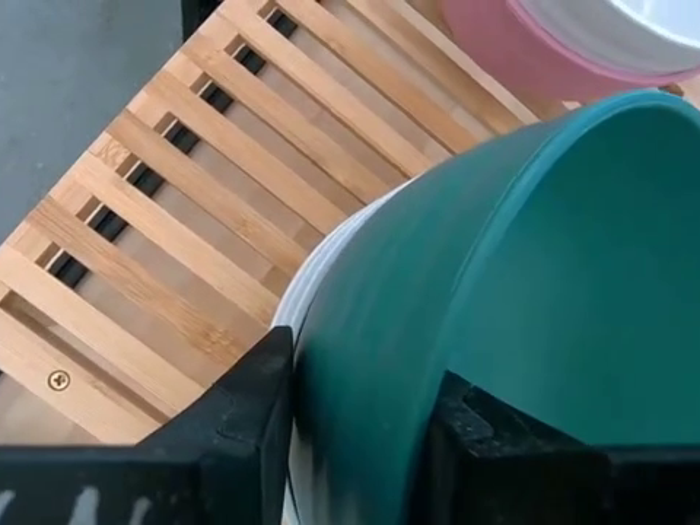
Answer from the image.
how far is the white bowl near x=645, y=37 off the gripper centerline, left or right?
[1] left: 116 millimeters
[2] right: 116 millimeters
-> [2] right: 116 millimeters
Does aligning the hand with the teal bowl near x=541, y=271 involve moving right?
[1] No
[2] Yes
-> [2] Yes
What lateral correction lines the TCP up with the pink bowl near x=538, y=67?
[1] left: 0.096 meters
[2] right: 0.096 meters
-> [2] right: 0.096 meters
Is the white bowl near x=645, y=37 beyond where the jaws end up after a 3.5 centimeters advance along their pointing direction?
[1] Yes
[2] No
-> [1] Yes
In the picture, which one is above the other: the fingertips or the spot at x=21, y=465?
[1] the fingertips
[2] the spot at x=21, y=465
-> [1] the fingertips
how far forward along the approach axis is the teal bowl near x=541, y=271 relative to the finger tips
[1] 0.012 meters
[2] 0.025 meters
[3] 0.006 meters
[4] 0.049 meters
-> [4] 0.049 meters
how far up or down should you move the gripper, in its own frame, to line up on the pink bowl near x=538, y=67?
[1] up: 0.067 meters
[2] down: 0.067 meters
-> [1] up: 0.067 meters
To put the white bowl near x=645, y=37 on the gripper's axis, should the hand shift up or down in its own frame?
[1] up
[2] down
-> [1] up
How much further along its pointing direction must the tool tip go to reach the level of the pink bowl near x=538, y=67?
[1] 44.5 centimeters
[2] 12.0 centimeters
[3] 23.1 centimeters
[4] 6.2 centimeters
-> [2] 12.0 centimeters
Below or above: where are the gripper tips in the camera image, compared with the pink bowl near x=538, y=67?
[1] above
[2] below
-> [2] below
